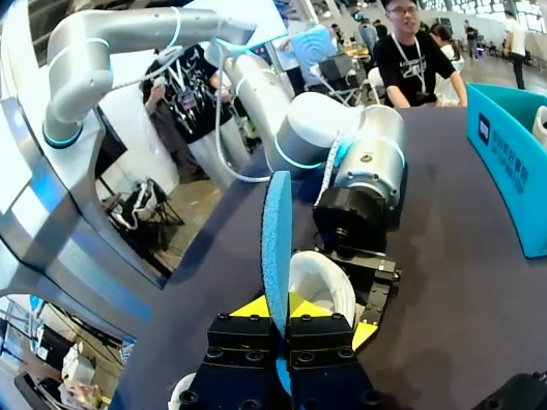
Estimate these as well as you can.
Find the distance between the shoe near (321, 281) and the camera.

19.1 cm

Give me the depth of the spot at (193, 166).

282.2 cm

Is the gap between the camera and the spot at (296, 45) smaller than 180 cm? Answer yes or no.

No

